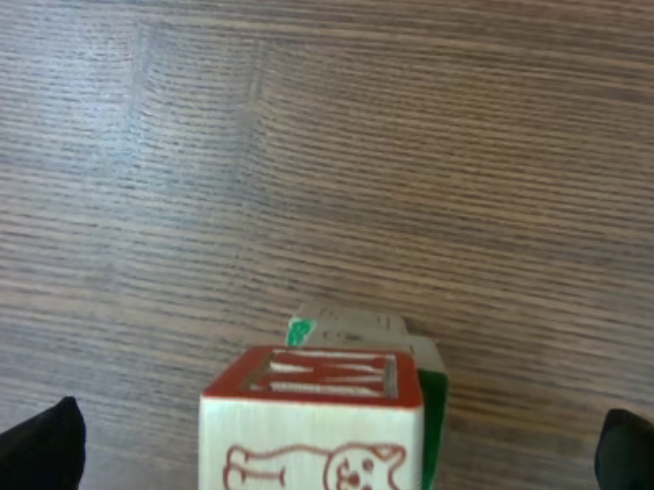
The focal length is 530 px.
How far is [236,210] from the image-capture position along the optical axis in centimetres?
16.6

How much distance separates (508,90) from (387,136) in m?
0.04

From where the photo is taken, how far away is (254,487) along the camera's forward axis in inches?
2.98

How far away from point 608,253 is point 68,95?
174 millimetres

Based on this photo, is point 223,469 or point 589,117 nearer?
point 223,469

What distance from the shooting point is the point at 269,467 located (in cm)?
7.5

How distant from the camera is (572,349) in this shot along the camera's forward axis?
0.514 ft

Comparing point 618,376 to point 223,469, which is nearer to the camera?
point 223,469

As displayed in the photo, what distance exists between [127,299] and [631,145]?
161 mm

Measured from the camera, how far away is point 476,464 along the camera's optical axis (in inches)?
6.35

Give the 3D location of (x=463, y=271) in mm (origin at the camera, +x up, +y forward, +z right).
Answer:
(-8, 159, 41)

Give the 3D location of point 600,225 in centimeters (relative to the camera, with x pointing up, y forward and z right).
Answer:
(0.6, 15.4, 8.1)

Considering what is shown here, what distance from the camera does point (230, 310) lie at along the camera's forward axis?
0.17 metres

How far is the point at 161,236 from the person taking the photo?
169 mm

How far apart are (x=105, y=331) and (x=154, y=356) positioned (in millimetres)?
18

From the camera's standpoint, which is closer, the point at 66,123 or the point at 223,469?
the point at 223,469

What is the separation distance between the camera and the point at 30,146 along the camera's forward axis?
173mm

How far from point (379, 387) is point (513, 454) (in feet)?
0.33

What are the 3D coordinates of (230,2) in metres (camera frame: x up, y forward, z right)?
(0.075, 0.164, -0.030)

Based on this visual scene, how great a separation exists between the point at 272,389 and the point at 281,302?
0.09 m

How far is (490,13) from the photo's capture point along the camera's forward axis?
15.5 centimetres
